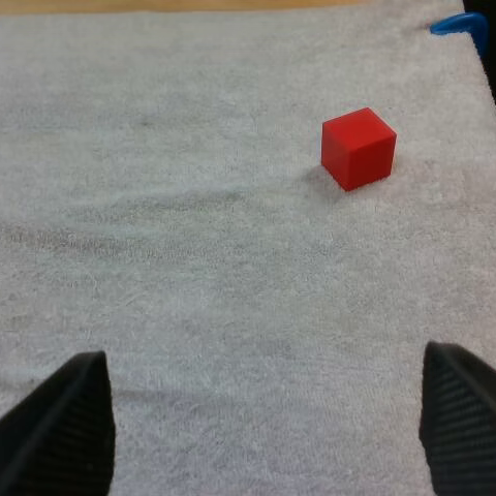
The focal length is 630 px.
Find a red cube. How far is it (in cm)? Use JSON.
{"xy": [357, 140], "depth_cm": 45.1}
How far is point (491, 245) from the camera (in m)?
0.430
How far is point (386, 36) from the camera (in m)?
0.616
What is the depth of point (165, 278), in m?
0.425
